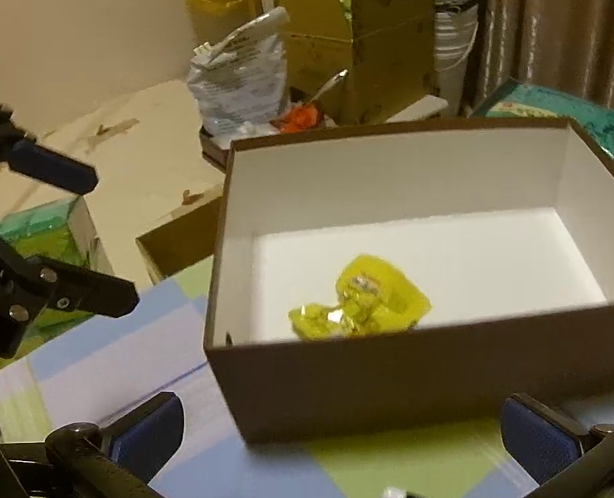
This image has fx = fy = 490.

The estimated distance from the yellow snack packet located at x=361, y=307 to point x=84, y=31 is 146.0 cm.
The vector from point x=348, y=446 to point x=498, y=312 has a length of 18.3 cm.
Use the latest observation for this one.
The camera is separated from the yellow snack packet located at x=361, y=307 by 42.5 cm.
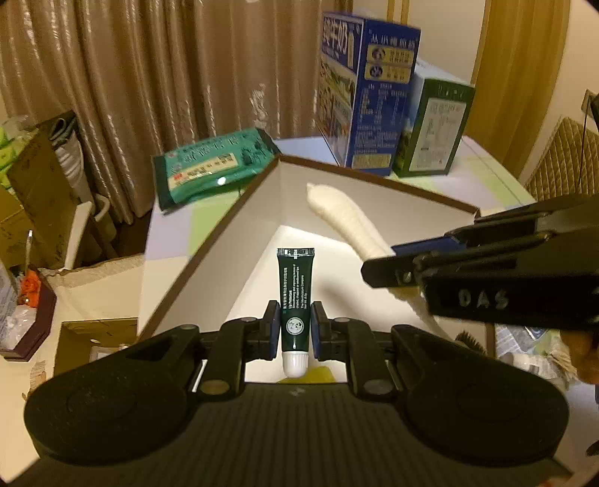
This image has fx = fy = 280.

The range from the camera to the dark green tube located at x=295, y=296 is 12.6 cm.
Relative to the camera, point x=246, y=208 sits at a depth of 29.2 cm.
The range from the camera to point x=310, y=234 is 39.2 cm.
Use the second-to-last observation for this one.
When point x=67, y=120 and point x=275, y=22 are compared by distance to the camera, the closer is point x=275, y=22.
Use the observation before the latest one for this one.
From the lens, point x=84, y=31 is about 141.3 cm away.
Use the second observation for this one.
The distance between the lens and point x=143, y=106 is 107.6 cm.
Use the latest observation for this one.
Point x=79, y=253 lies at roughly 80.5 cm from the camera.
